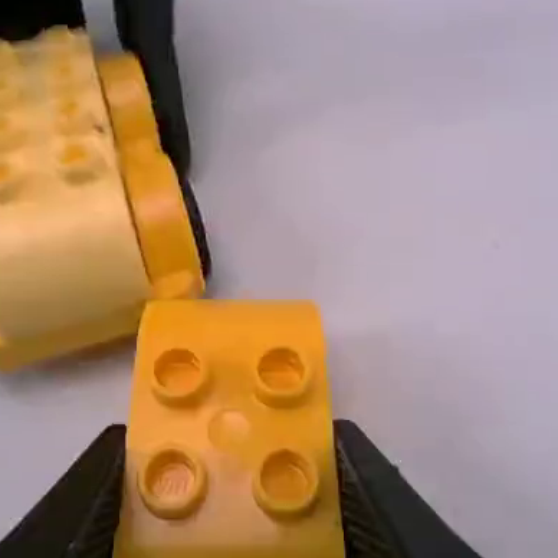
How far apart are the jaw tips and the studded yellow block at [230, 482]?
0.9 cm.
